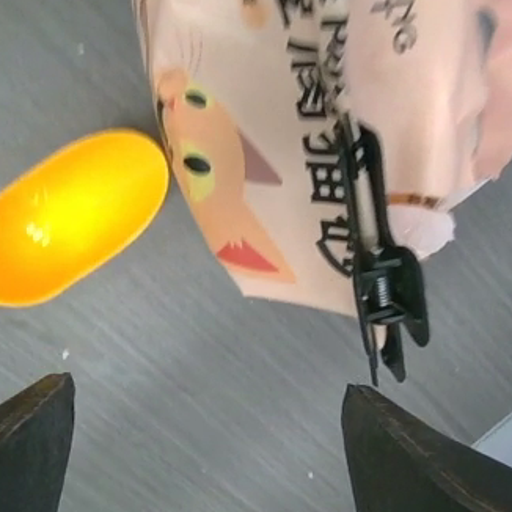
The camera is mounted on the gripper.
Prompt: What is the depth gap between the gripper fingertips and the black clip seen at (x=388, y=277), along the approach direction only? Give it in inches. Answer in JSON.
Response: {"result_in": 2.3}

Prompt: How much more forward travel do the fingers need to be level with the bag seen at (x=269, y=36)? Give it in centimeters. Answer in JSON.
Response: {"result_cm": 12.6}

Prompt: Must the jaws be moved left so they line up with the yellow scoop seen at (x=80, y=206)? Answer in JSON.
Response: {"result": true}

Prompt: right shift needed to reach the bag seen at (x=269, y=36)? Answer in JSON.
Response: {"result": true}

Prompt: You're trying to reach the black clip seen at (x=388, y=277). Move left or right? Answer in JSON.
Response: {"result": "right"}

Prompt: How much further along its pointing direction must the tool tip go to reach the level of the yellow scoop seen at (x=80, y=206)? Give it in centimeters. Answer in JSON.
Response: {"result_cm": 17.6}

